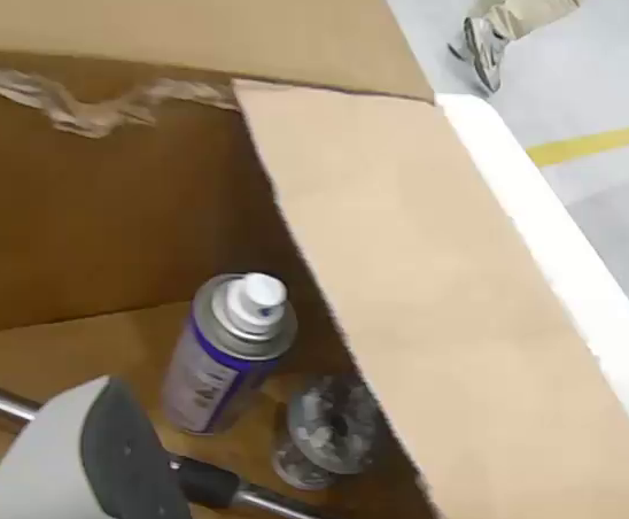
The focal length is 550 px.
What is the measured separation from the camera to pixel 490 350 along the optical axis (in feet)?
0.728

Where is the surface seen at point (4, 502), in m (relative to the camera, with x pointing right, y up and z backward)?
(-0.046, -0.035, -0.081)

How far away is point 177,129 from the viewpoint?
24.8cm

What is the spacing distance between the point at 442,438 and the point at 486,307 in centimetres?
7.1

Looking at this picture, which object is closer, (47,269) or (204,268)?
(47,269)

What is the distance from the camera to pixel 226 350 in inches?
9.32

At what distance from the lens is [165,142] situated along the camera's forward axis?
0.252 metres

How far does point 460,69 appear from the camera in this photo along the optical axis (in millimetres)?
2168

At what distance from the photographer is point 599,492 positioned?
7.67 inches

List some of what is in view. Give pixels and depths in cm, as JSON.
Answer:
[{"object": "metal rod", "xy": [305, 516], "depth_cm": 28.1}, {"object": "spray can", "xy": [225, 354], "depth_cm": 23.7}]

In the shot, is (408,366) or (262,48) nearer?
(408,366)

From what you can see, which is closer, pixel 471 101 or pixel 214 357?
pixel 214 357

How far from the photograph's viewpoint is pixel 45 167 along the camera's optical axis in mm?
236

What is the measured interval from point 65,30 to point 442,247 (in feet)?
0.517

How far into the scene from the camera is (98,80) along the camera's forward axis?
221 mm

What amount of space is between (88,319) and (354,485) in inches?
7.01

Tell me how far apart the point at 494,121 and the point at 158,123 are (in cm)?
55.2

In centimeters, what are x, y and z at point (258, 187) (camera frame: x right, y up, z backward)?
(-2.7, 3.5, -30.2)
